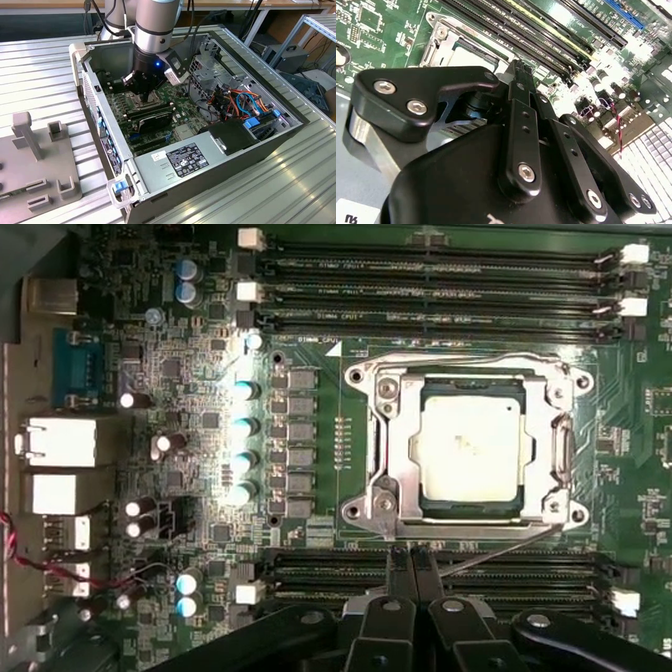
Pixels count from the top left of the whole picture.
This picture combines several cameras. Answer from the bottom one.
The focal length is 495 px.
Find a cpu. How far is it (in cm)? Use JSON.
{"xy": [472, 450], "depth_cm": 20.0}
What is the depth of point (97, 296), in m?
0.190
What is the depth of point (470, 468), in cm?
20.0
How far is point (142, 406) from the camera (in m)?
0.197
